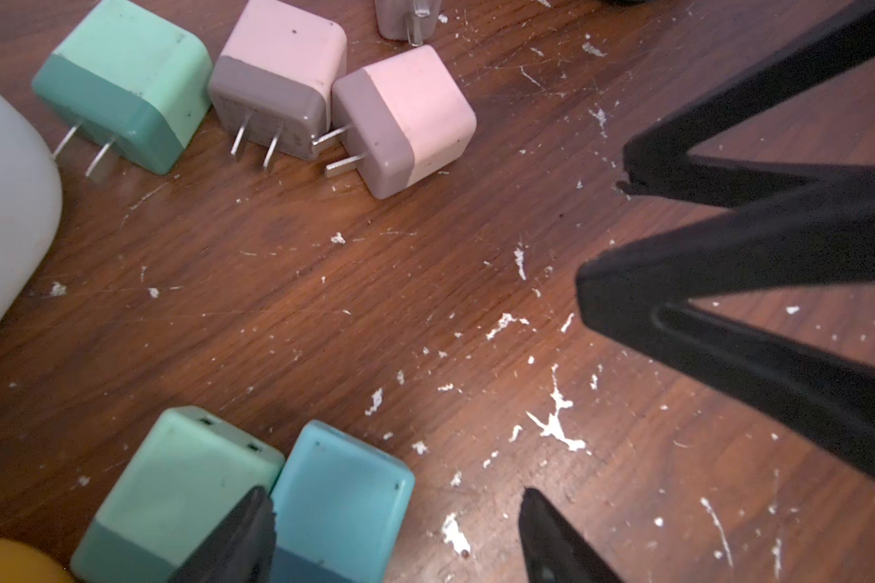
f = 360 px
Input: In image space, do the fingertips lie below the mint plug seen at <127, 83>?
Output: yes
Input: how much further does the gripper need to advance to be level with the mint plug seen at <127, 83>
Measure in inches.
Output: about 3.1 inches
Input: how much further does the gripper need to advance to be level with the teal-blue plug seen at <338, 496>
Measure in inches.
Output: about 0.3 inches
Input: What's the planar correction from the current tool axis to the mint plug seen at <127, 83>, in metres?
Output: 0.091 metres left, then 0.092 metres up
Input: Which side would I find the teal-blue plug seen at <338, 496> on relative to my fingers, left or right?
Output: left
